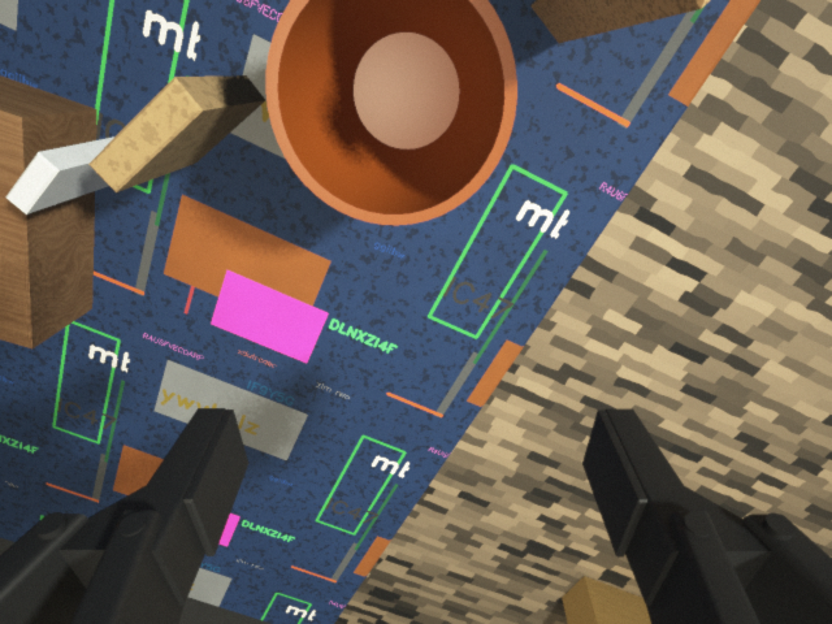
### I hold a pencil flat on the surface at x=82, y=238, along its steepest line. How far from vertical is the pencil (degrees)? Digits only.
0

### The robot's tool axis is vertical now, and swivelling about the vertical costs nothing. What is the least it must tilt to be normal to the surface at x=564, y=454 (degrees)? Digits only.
0

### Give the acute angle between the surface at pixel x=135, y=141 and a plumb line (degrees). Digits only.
90

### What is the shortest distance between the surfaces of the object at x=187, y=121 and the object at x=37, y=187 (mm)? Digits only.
13

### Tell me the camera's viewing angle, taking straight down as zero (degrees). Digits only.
27

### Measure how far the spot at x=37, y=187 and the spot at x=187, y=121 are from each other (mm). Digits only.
63

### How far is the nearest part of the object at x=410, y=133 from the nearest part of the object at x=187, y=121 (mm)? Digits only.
24

